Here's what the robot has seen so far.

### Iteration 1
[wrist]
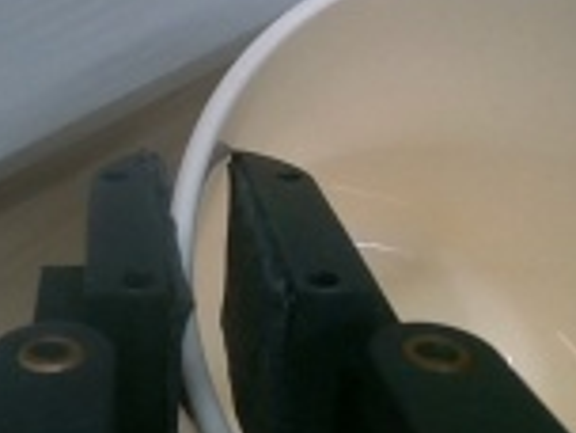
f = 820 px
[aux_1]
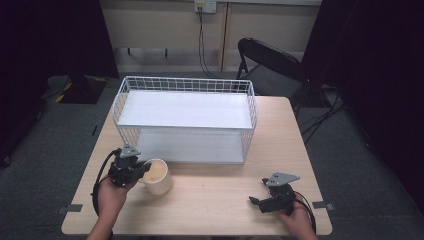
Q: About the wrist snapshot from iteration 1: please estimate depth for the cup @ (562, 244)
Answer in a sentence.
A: The depth is 18.7 centimetres.
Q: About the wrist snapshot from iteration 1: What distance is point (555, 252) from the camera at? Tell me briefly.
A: 18.9 centimetres, roughly.

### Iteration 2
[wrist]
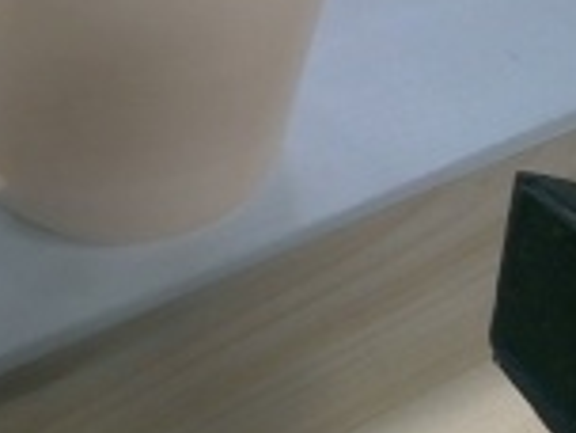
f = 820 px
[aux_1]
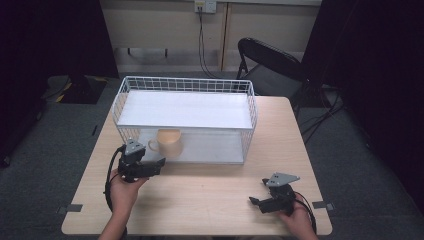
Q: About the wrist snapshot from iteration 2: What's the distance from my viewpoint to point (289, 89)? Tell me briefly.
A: Approximately 18.3 centimetres.
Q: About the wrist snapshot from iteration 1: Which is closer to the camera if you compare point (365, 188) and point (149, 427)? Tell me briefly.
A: Point (149, 427), I think.
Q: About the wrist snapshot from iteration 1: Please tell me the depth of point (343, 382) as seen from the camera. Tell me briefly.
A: 8.2 centimetres.
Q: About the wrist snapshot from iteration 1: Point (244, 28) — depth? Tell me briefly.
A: Looks like 20.4 centimetres.
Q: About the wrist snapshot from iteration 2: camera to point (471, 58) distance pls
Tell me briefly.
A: Estimated at 26.1 centimetres.
